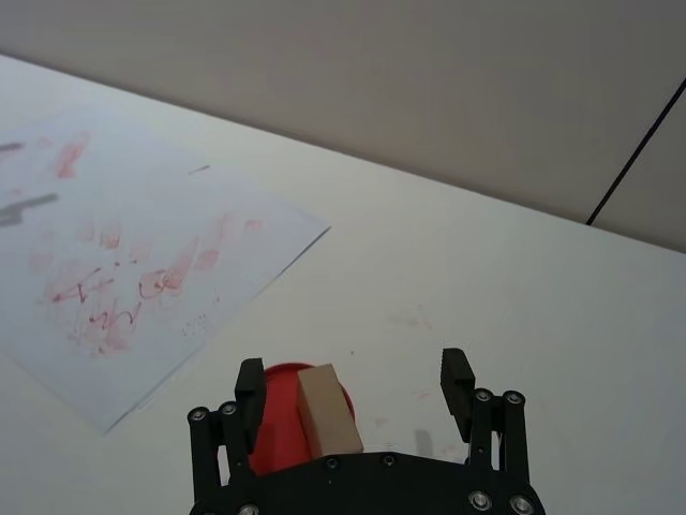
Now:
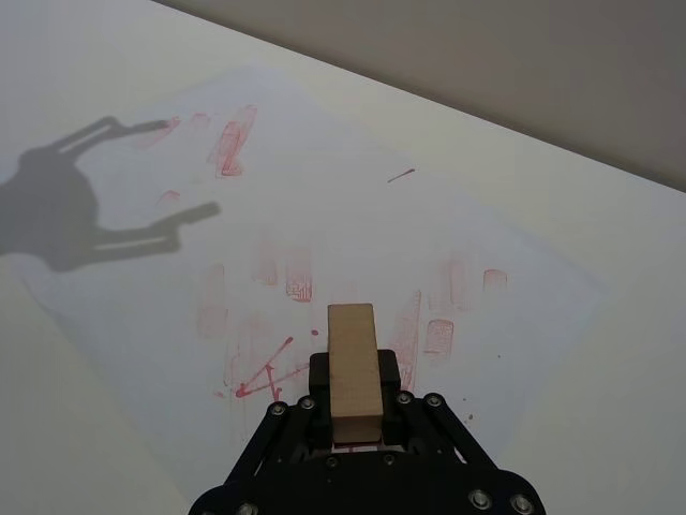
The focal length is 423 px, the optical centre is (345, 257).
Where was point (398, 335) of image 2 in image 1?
[177, 261]
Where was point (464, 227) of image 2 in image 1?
[235, 197]
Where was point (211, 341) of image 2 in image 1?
[40, 276]
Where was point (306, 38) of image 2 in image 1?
[139, 87]
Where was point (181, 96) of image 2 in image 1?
[30, 127]
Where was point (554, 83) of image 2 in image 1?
[307, 106]
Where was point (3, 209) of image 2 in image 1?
out of view
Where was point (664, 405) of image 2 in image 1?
[352, 285]
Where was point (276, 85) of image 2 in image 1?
[108, 118]
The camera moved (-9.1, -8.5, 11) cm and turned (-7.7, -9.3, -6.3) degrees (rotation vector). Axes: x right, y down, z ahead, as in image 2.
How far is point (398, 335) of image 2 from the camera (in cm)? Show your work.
Match in image 1: (177, 261)
Lens distortion: small
Corrected for the turn = (177, 261) rotated by (7.7, 9.3, 6.3) degrees = (255, 191)
Parallax in y = 191 - 335 = -144 px
Pixels from centre = 191 - 257 = -66 px
Depth = (focal length * move down - pixels from centre * move ahead) / parallax = (423 * (-8.5) - (-66) * 11) / (-144) = (-3595.5 - (-726)) / (-144) = -2869.5 / (-144) = 19.9 cm
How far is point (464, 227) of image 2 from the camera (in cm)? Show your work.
Match in image 1: (235, 197)
Lens distortion: small
Corrected for the turn = (235, 197) rotated by (7.7, 9.3, 6.3) degrees = (314, 132)
Parallax in x = 314 - 464 = -150 px
Pixels from centre = 314 - 345 = -31 px
Depth = (focal length * move right - pixels from centre * move ahead) / parallax = (423 * (-9.1) - (-31) * 11) / (-150) = (-3849.3 - (-341)) / (-150) = -3508.3 / (-150) = 23.4 cm
